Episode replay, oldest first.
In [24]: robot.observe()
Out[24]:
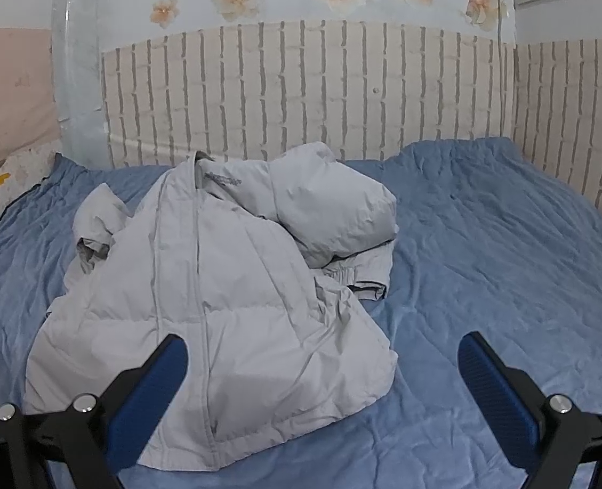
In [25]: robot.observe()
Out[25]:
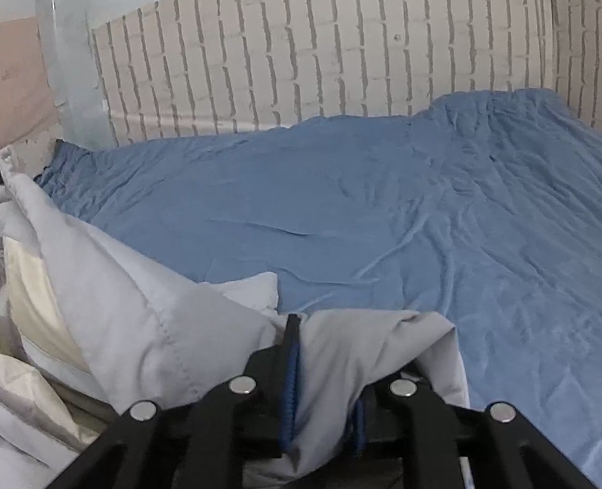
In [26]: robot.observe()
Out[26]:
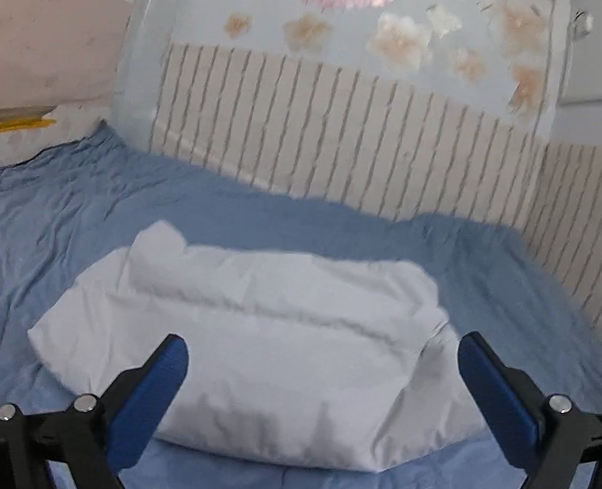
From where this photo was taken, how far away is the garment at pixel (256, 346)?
12.8 in.
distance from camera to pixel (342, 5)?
47.4 in.
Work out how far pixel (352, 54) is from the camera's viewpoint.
50.3 in.
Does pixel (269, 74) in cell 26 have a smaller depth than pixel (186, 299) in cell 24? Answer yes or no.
No.
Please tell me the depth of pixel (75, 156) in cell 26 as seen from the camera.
44.9 in.
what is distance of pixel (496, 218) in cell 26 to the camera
56.6 in.
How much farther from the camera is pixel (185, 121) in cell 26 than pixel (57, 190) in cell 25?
16.7 in.
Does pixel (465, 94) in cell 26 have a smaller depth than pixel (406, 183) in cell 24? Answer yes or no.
No.
